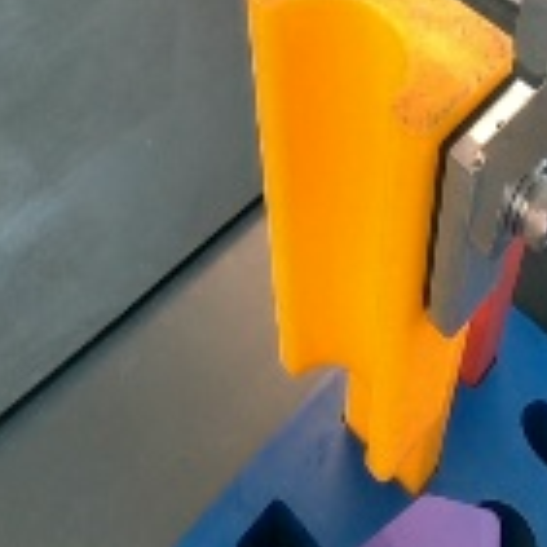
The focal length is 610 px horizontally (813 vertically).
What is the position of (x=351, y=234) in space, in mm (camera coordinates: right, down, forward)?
(22, -8, 168)

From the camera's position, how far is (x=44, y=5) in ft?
1.48

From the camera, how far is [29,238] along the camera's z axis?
429 millimetres

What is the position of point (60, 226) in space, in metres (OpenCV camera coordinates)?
(-0.145, -0.023, 0.437)

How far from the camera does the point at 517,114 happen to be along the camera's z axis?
0.10 m

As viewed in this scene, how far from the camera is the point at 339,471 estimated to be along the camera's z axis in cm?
32.7

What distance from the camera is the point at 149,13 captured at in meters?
0.48

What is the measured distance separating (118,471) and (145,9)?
25.8cm

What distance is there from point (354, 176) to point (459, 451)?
210 millimetres

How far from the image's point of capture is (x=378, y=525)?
1.012 feet

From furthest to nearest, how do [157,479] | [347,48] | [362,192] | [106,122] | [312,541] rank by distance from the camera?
[106,122] → [157,479] → [312,541] → [362,192] → [347,48]

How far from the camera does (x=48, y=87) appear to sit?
445mm

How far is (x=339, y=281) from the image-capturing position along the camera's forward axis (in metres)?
0.18

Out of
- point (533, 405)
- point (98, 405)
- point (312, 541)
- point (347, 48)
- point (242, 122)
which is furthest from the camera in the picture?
point (242, 122)

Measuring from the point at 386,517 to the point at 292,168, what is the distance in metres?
0.20

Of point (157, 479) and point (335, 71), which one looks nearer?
point (335, 71)

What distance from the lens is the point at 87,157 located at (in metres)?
0.45

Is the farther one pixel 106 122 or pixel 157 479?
pixel 106 122

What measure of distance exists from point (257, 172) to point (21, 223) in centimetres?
17.7

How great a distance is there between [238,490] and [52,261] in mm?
193

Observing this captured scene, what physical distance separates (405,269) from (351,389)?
19.1 centimetres

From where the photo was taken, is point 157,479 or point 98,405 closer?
point 157,479

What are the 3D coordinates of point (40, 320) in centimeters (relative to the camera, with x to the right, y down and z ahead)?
(-15.5, 2.4, 42.6)
